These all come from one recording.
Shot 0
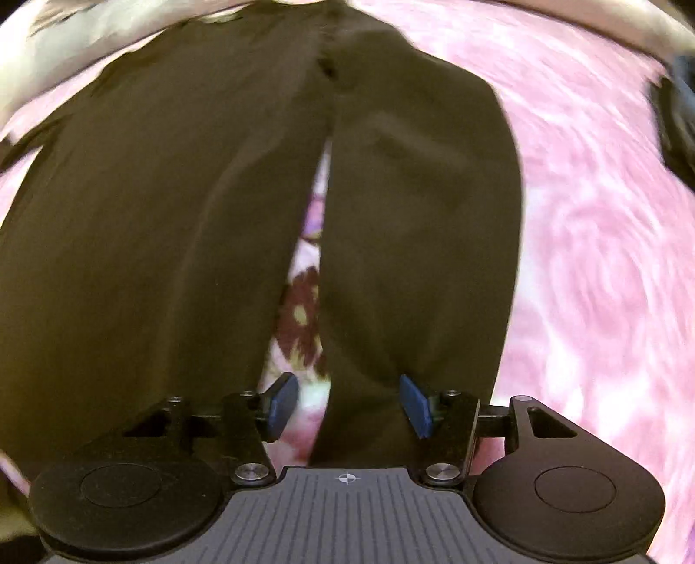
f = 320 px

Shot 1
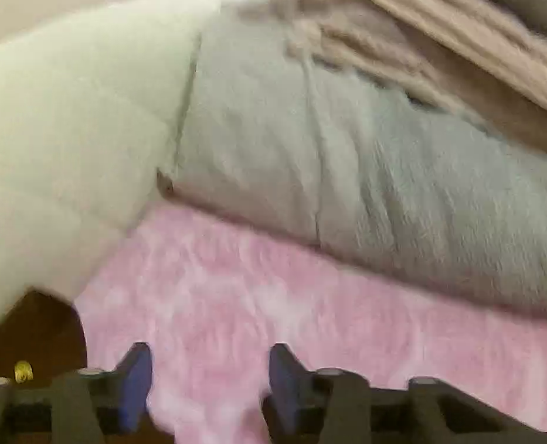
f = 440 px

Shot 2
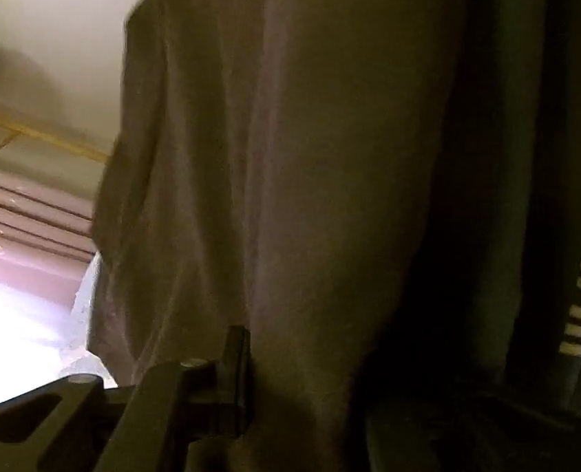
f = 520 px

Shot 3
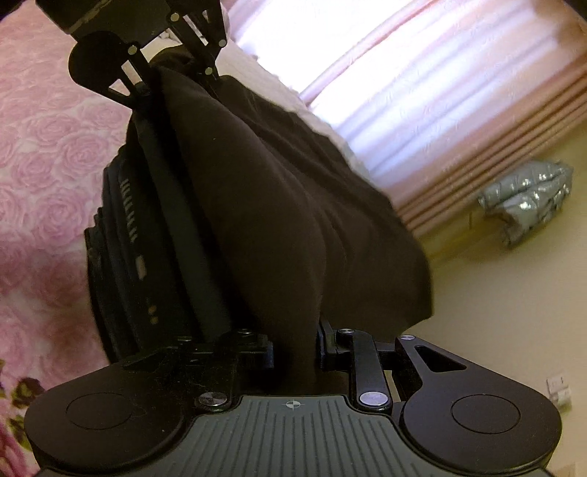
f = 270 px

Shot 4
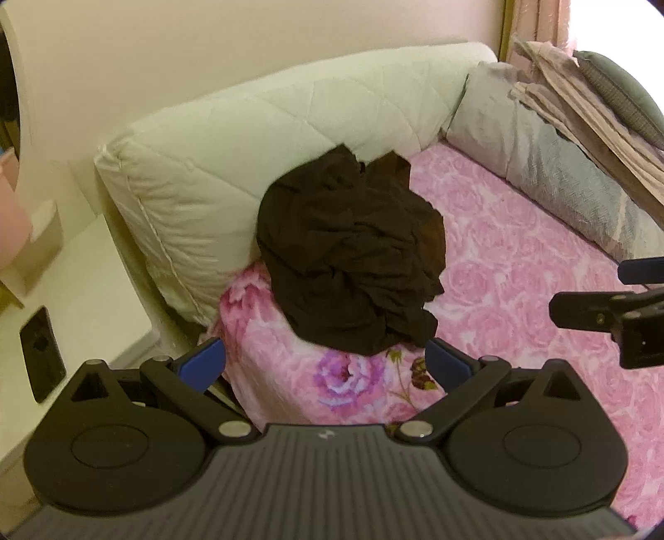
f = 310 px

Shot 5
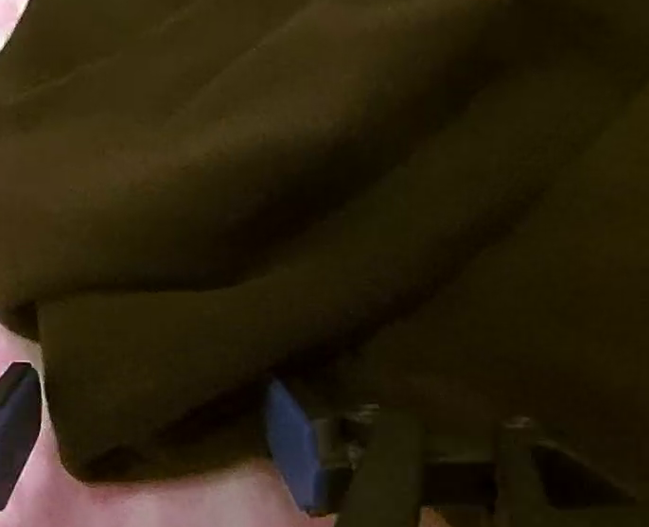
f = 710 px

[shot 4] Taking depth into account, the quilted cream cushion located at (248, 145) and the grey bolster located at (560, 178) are 693 mm apart.
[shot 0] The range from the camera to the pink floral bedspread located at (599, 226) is 198 mm.
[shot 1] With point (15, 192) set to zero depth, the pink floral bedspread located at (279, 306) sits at 89 mm.
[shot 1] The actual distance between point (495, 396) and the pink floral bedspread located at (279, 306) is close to 255 mm.
